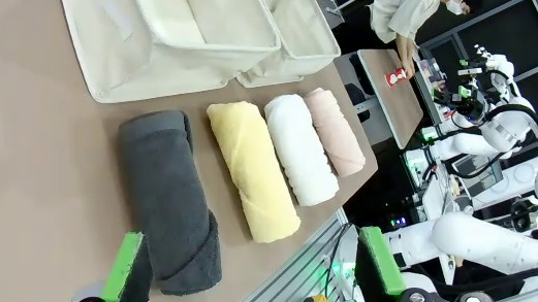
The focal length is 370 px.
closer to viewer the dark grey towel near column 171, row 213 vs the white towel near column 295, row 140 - the dark grey towel
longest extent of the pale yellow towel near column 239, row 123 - 8 in
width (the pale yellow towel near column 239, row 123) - 3 in
